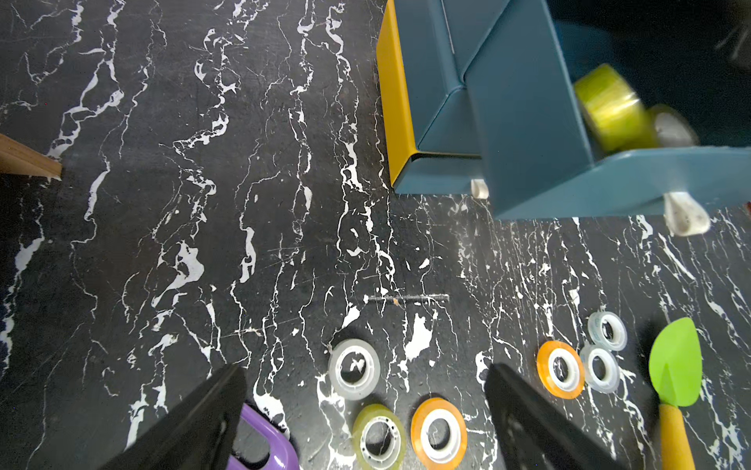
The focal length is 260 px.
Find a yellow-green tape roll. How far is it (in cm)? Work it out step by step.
Location: (374, 413)
Edge pixels: (352, 437), (406, 437)
Size in the image = 406 - 352 = 54 px
Physical size ≈ 4.7 cm
Depth = focal length × physical size / size in the image = 260 × 4.7 / 54 = 22.6 cm
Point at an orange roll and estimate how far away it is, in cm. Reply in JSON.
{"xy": [567, 389], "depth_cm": 28.3}
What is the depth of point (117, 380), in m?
0.210
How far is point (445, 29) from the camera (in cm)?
19.4
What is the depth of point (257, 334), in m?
0.241
